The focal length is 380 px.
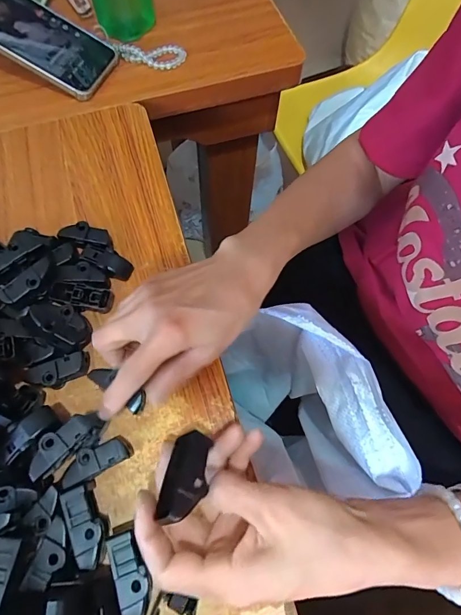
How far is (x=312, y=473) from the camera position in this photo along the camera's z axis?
0.376m

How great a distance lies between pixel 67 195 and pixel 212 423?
0.813 feet

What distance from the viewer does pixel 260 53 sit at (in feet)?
1.404

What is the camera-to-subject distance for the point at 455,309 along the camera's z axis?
265 millimetres

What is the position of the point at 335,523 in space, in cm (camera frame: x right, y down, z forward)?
(5.2, 10.9, 20.5)

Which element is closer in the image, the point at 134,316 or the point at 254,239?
the point at 134,316

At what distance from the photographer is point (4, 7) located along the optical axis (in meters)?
0.376

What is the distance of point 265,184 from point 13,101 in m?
0.520

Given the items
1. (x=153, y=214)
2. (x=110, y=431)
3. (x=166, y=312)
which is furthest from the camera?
(x=153, y=214)

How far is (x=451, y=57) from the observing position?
22.5 centimetres

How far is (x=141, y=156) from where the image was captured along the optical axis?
0.372 meters

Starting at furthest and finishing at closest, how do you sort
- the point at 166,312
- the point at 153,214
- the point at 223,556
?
the point at 153,214
the point at 166,312
the point at 223,556

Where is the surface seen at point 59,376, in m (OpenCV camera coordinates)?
(-0.128, 0.050, 0.278)

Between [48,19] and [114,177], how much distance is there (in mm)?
210

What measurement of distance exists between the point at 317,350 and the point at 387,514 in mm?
156

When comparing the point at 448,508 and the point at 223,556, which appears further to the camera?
the point at 448,508

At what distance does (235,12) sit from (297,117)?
0.389m

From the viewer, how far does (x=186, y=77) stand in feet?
1.351

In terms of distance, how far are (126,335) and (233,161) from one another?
1.381 ft

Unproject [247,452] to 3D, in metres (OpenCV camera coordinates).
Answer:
(0.009, 0.090, 0.248)

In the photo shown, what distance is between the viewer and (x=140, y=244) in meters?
0.337

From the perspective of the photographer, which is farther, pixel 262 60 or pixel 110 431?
pixel 262 60

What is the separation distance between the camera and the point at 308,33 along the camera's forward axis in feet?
4.562
